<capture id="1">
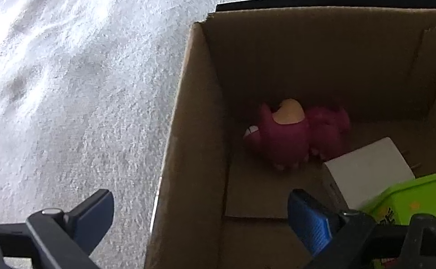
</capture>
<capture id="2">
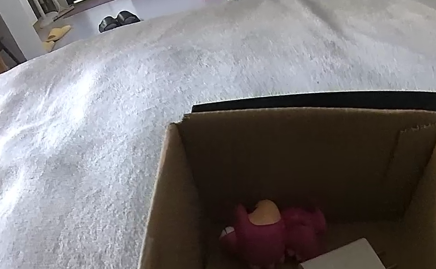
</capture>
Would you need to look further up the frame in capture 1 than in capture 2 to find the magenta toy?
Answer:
yes
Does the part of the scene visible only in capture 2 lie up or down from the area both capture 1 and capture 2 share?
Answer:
up
